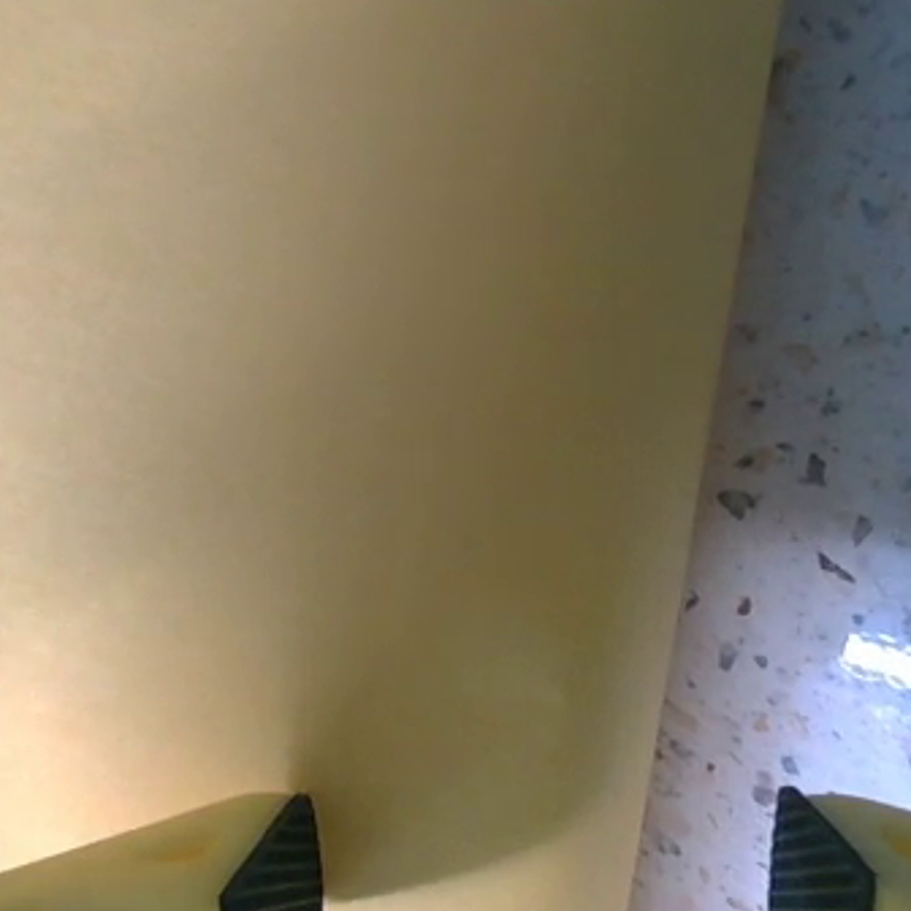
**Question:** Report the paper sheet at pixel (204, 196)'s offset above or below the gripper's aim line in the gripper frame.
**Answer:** Up: 5.2 cm.

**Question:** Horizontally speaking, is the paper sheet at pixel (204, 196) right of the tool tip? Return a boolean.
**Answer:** False

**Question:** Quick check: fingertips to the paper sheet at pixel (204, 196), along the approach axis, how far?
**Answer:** Around 1.9 cm.

